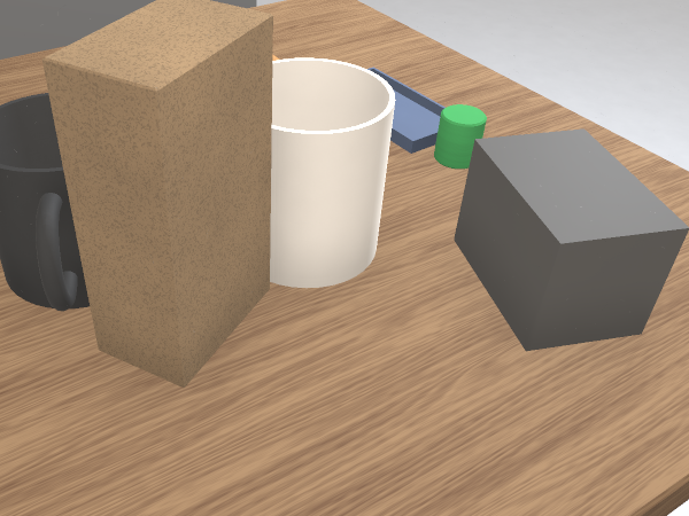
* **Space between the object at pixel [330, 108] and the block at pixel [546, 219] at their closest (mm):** 47
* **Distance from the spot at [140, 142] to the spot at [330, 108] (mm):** 183
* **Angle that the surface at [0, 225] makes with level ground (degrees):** 89
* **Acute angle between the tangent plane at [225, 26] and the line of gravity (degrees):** 90
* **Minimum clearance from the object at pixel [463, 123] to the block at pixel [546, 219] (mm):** 74
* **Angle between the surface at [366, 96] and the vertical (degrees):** 0
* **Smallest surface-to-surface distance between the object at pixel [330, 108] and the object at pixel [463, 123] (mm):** 88
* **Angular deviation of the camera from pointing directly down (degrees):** 52
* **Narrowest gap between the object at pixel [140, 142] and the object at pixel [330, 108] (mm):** 6
